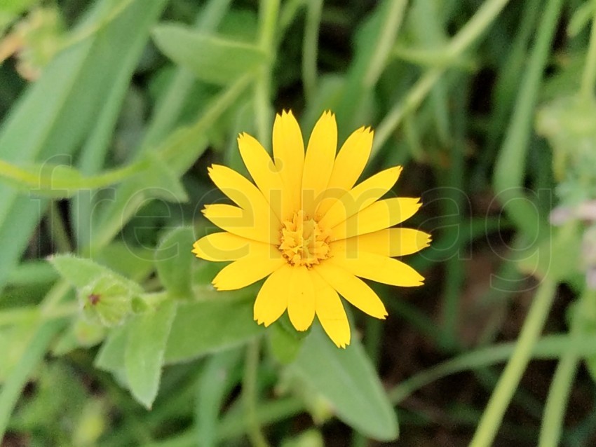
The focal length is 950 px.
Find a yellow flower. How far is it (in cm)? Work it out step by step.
Position in the image: (310, 227)
Opposite edges: (239, 147), (386, 311)
Apparent span = √((386 − 239)² + (311 − 147)²) = 220 px
True span ≈ 2.5 cm
Distance = focal length × true span / apparent span = 950 × 2.5 / 220 = 10.8 cm
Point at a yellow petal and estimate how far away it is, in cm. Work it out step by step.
Position in the image: (319, 162)
Opposite edges: (308, 215), (329, 113)
Apparent span = √((329 − 308)² + (215 − 113)²) = 104 px
True span ≈ 1.2 cm
Distance = focal length × true span / apparent span = 950 × 1.2 / 104 = 11.0 cm
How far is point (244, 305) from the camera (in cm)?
11.9
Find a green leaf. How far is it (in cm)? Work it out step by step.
Position in the image: (346, 384)
Opposite edges: (306, 340), (395, 436)
Apparent span = √((395 − 306)² + (436 − 340)²) = 131 px
True span ≈ 1.8 cm
Distance = focal length × true span / apparent span = 950 × 1.8 / 131 = 13.1 cm
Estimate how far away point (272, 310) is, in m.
0.102
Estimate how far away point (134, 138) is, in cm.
14.9
